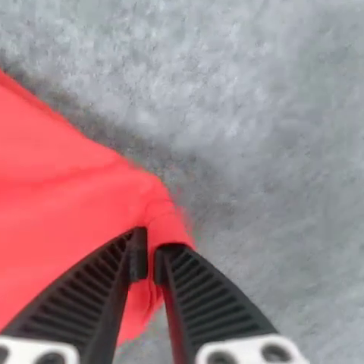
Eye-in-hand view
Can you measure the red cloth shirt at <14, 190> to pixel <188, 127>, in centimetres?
It comes to 8.6 centimetres.

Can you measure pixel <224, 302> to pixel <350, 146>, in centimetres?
It comes to 14.1 centimetres.

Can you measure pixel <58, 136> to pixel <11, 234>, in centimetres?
It comes to 4.8 centimetres.

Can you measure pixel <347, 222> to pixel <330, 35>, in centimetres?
It comes to 10.3 centimetres.

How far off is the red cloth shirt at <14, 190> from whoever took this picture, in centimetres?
Approximately 14.6 centimetres.

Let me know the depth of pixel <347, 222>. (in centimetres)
Looks like 19.9 centimetres.

